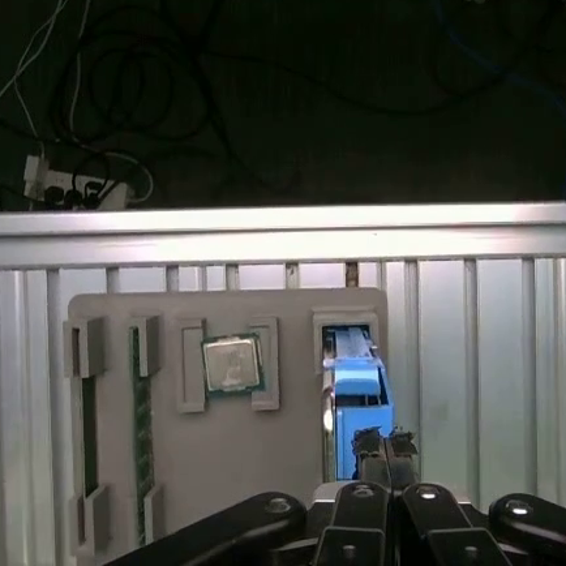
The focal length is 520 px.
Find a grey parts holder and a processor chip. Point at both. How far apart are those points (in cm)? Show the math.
Grey parts holder: pixel (167, 451), depth ≈ 33.2 cm
Processor chip: pixel (231, 356), depth ≈ 32.1 cm
Offset in the image plane ≈ 7.8 cm
Depth offset = 33.2 - 32.1 = 1.1 cm
Distance = √(offset in the image plane² + depth offset²) = √(7.8² + 1.1²) = 7.9 cm
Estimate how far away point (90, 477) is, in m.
0.32
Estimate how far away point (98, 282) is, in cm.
33.8
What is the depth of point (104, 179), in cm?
114.2
